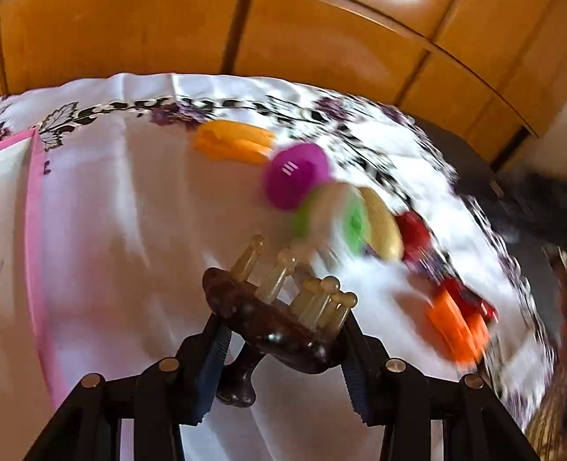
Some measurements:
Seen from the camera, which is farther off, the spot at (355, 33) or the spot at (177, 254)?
the spot at (355, 33)
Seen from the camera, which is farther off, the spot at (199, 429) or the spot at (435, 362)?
the spot at (435, 362)
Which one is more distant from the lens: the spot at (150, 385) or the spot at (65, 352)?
the spot at (65, 352)
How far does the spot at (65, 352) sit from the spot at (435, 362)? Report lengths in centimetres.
24.9 cm
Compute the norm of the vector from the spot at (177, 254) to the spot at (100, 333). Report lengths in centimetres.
6.9 cm
